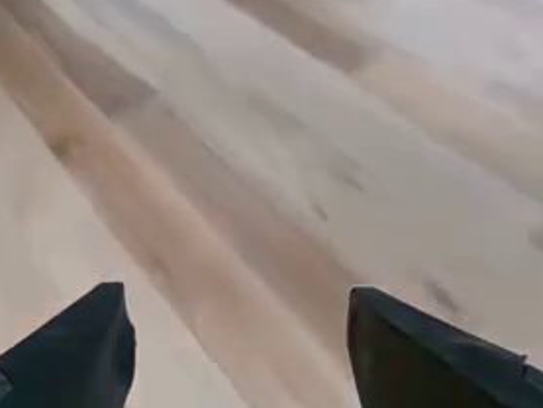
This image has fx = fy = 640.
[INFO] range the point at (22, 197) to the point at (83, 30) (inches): 6.8
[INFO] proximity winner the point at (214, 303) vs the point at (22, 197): point at (214, 303)
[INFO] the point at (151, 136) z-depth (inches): 15.8
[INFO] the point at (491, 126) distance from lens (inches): 14.5
